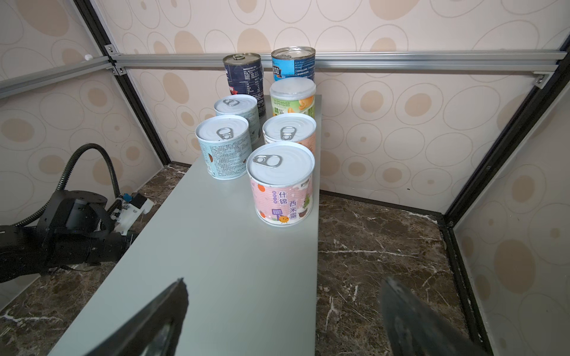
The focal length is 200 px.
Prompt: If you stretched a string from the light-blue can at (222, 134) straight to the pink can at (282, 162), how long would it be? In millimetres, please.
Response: 110 millimetres.

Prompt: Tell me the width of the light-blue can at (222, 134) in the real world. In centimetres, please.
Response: 6.8 centimetres.

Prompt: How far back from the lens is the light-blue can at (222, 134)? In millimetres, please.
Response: 276 millimetres.

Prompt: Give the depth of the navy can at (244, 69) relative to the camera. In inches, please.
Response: 14.4 inches.

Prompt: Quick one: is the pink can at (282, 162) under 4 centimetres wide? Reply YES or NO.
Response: NO.

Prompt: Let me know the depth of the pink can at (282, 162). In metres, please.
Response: 0.218 metres.

